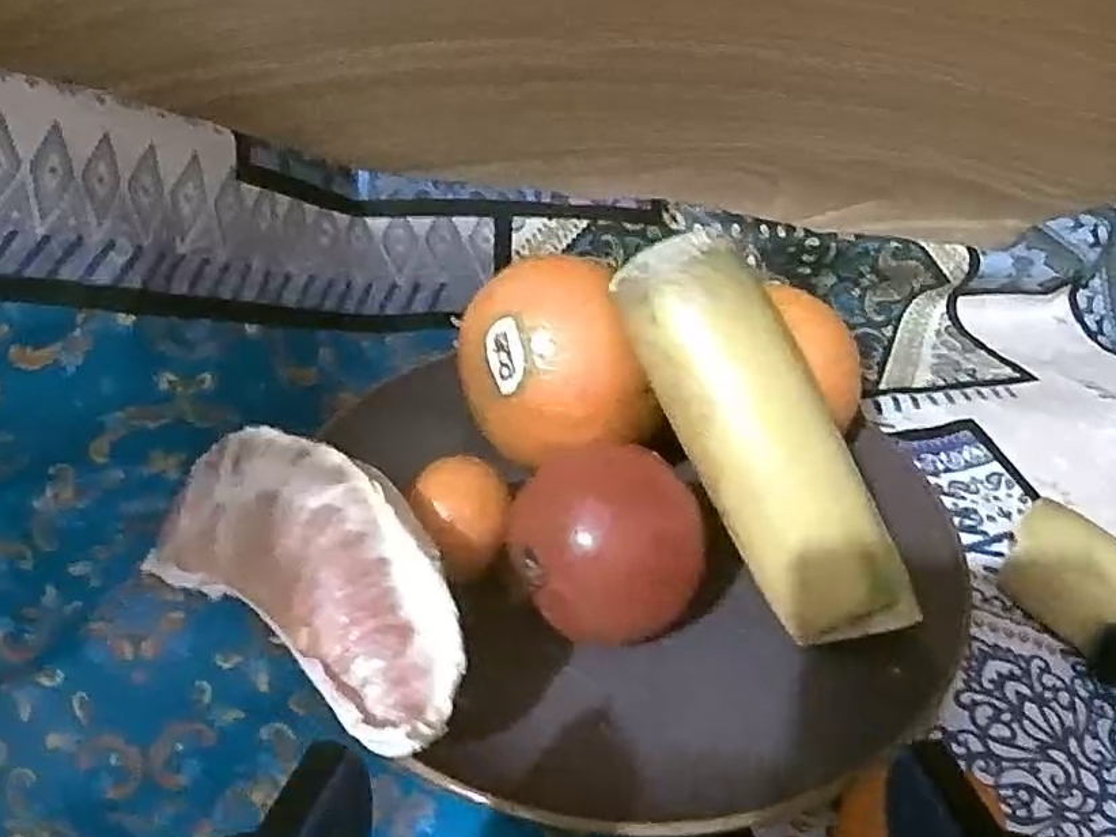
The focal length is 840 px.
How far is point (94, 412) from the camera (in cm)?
20.7
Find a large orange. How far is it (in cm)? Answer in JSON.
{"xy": [549, 371], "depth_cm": 21.8}
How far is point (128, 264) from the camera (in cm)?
19.5
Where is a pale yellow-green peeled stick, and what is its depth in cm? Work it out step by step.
Pixel: (738, 396)
Edges: (659, 243), (864, 634)
Size in pixels = √((864 − 659)² + (634 − 243)²) = 441 px
Physical size ≈ 11.0 cm
Depth = focal length × physical size / size in pixels = 840 × 11.0 / 441 = 21.0 cm
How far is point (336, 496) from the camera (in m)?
0.181
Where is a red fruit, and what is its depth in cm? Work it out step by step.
Pixel: (602, 531)
Edges: (604, 443), (604, 643)
Size in pixels = 643 − 443 = 200 px
Physical size ≈ 4.8 cm
Depth = focal length × physical size / size in pixels = 840 × 4.8 / 200 = 20.2 cm
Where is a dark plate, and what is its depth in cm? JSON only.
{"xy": [700, 727], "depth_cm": 19.5}
